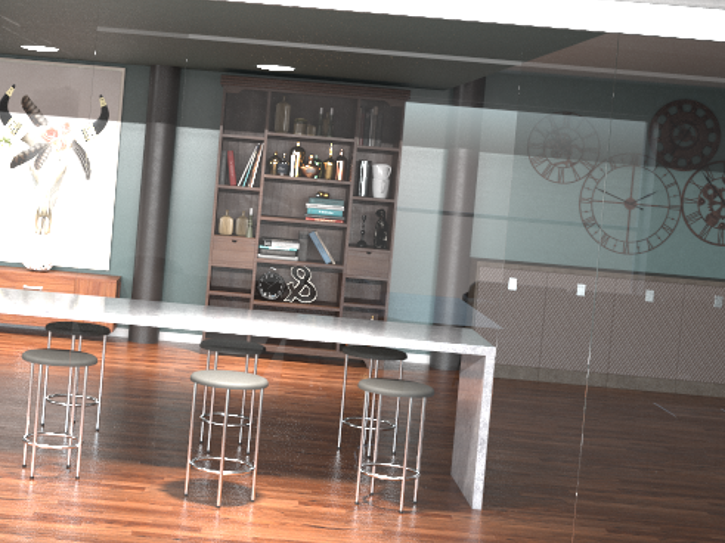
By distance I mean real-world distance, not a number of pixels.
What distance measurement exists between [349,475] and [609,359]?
85 centimetres

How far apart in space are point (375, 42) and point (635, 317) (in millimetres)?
1126

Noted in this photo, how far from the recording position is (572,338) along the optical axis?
4003 millimetres

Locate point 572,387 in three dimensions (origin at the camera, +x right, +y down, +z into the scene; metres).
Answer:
(0.62, 0.34, 4.01)

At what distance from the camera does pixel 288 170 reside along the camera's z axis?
3.89 m

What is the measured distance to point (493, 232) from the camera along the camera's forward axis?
3.96 meters

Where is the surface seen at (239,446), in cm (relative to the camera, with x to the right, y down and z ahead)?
(-37, 52, 395)

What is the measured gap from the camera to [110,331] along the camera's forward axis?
3.90 metres

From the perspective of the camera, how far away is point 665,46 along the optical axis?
3948 millimetres

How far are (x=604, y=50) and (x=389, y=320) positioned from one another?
1.02 m

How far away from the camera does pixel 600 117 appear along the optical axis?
13.0ft

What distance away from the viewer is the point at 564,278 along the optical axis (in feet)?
13.1

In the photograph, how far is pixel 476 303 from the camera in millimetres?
3969

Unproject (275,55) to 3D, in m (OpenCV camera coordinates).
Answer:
(-0.26, -0.64, 3.86)

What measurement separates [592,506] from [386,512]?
614 millimetres

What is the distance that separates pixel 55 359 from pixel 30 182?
443cm

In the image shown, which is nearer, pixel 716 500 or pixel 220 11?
pixel 220 11

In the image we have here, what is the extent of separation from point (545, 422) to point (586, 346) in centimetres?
26

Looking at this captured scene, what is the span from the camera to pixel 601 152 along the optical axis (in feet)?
13.0
